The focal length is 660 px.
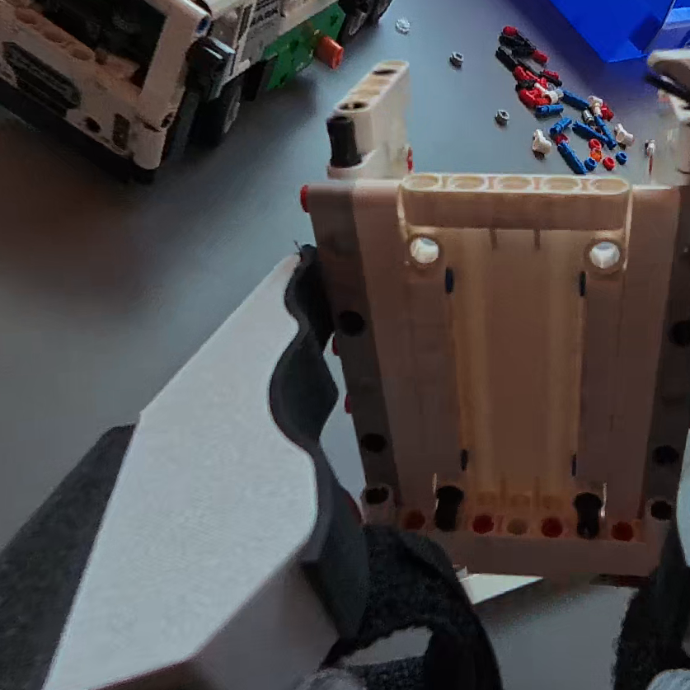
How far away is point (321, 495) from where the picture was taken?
3.24 inches

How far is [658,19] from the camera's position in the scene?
1.297 feet

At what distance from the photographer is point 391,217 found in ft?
0.382

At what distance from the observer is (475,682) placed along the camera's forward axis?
0.156 metres

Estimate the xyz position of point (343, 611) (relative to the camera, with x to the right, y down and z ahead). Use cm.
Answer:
(0.2, 2.9, 7.6)

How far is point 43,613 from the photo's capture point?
0.077m

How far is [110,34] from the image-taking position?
0.216 meters

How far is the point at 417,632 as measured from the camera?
19.1cm

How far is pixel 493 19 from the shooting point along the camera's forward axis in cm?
41.2

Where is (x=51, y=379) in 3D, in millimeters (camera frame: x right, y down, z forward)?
(-73, 9, 208)

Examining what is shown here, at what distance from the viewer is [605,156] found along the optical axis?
0.376 m
